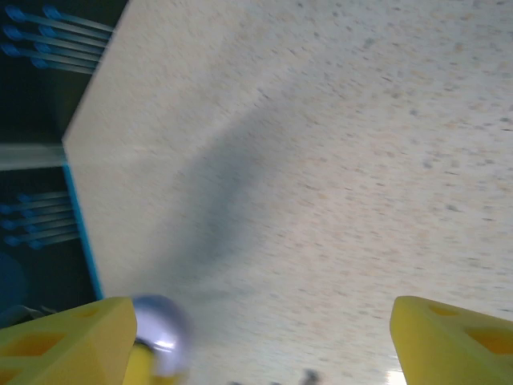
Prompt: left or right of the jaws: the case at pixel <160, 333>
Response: Left

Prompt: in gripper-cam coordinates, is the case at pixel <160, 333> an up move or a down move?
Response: Down

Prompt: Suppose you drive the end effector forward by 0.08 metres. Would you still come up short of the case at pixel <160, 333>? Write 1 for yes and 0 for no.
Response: 0

